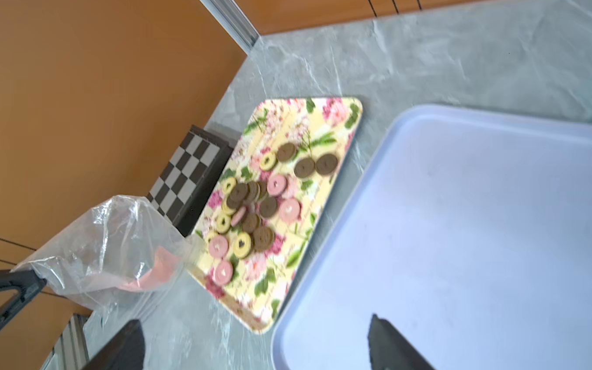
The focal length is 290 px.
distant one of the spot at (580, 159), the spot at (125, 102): The spot at (125, 102)
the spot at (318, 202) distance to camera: 37.9 cm
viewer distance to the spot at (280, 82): 54.6 cm
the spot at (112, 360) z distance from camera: 7.3 cm
